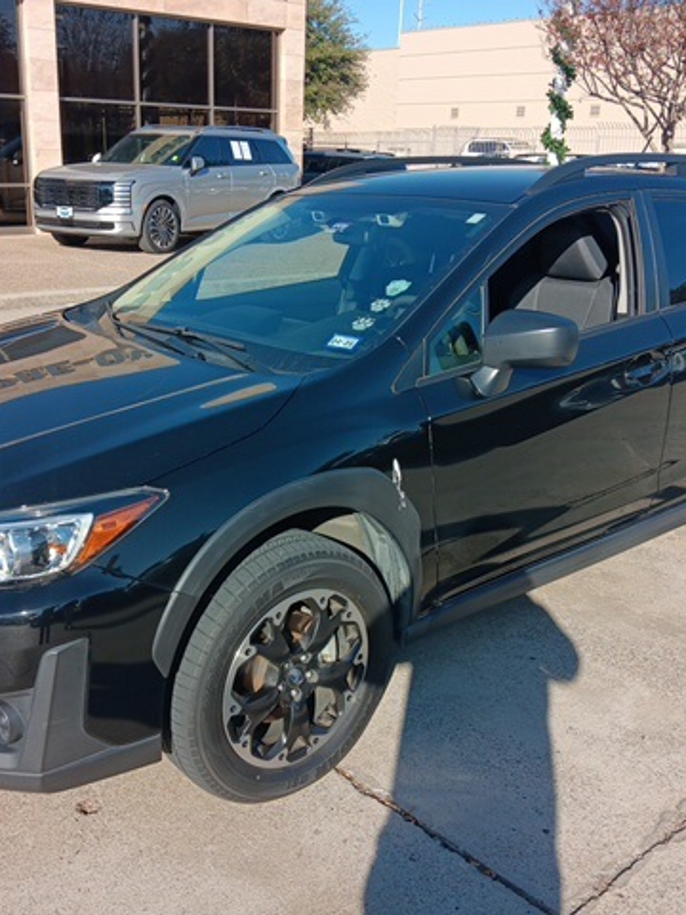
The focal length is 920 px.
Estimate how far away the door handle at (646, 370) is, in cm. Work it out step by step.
Endpoints: (623, 376), (668, 364)
True size ≈ 15.0 cm
Size in the image = sqrt((668 - 623)^2 + (376 - 364)^2) = 47 px
Distance = focal length * true size / size in the image = 920 * 15.0 / 47 = 293.6 cm
